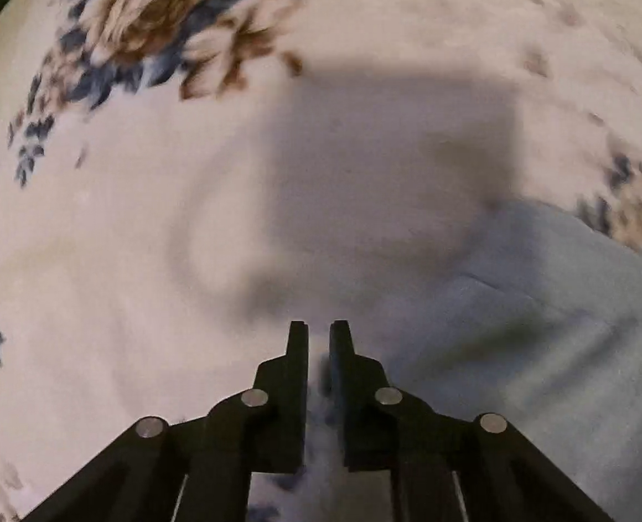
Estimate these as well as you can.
Question: What's the depth to the surface at 126,234?
Answer: Roughly 12.1 centimetres from the viewpoint.

Question: Tell me the distance from the viewpoint to the surface at 524,107.
Answer: It's about 11.2 centimetres away.

Question: Is the surface at 283,205 less than 4.7 centimetres from the camera? True or false?
Answer: false

Question: what is distance between the surface at 283,205 and the surface at 257,255
Answer: roughly 1.9 centimetres

Question: If you stretched a string from the surface at 84,449 straight to the surface at 126,234, how long would it be?
Answer: Somewhere around 11.6 centimetres.

Question: What depth does the camera see the surface at 84,449 at?
Answer: I'd estimate 12.3 centimetres.

